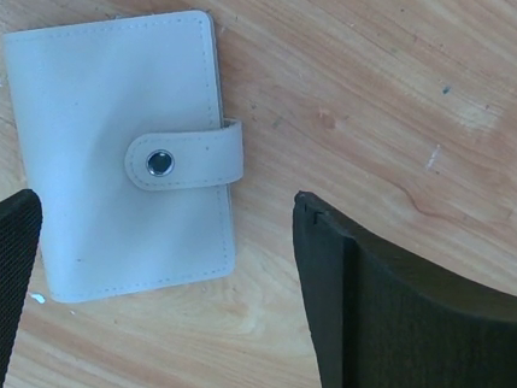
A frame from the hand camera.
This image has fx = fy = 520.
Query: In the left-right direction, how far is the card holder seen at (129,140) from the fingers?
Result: Should be 0.6 inches to the left.
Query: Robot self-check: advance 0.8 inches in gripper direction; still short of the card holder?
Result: Yes.
